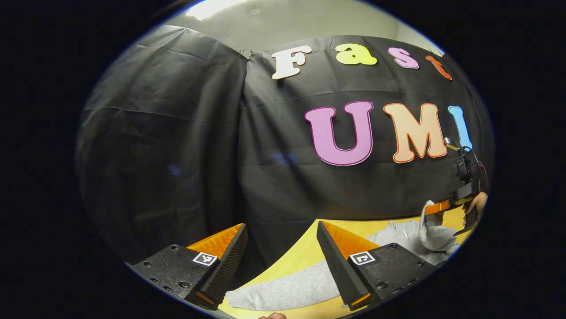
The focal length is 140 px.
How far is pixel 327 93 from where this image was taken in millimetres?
603

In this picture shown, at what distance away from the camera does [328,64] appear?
23.15 inches

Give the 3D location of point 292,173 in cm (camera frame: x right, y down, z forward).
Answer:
(4.7, 7.1, 70.6)

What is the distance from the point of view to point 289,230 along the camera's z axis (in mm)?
693

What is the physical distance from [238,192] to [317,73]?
2.846 feet

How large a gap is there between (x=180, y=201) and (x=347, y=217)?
28.91 inches

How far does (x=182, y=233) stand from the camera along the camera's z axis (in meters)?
0.364

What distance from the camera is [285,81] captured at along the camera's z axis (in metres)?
0.698

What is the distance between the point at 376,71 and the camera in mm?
475

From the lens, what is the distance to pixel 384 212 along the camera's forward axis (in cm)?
50.2

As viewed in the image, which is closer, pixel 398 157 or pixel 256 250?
pixel 398 157

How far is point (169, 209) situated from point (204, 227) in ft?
0.571

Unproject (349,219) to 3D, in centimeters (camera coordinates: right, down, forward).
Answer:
(32.9, 32.4, 59.5)

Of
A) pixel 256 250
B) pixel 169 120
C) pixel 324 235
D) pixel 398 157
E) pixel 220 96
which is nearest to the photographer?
pixel 324 235

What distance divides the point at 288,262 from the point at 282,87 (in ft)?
3.042

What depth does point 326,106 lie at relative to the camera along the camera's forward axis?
607mm

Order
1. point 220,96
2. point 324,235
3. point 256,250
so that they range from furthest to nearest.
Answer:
1. point 256,250
2. point 220,96
3. point 324,235

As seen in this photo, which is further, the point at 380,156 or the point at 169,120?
the point at 380,156

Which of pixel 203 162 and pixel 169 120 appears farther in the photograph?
pixel 203 162

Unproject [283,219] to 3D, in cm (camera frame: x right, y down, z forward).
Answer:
(0.3, 35.6, 70.2)

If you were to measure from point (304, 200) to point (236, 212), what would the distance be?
0.381 meters

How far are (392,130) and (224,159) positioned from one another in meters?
0.783

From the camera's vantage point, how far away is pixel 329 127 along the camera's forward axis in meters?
0.606
